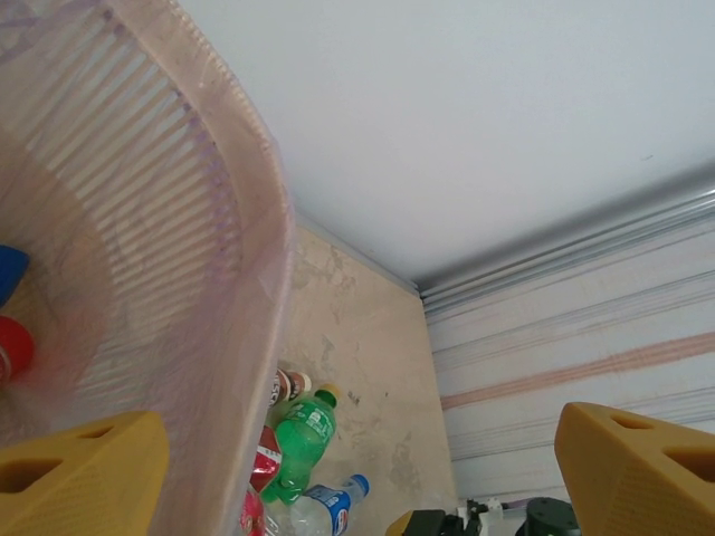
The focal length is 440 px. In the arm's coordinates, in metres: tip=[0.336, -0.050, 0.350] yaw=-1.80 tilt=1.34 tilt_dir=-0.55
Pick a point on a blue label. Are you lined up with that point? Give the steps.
Blue label: pixel (336, 501)
Going straight down, the gripper lands at: (219, 461)
Gap right in the image ≈ 0.342 m
Gap up in the image ≈ 0.083 m (as if seen from straight overhead; perspective puts the point's pixel below the landing spot)
Image right, in the arm's axes = (cos(yaw), sin(yaw)) = (cos(-1.80), sin(-1.80)) = (-0.227, -0.974)
Image up, in the arm's axes = (-sin(yaw), cos(yaw)) = (0.974, -0.227)
Move = gap right · image right + gap up · image up = 0.342 · (-0.227, -0.974) + 0.083 · (0.974, -0.227) = (0.003, -0.352) m
New position = tip + move = (0.336, -0.050) + (0.003, -0.352) = (0.339, -0.402) m
Length of the move = √(0.003² + (-0.352)²) = 0.352 m
Lined up (within 0.02 m)? 0.352 ≥ 0.02, so no
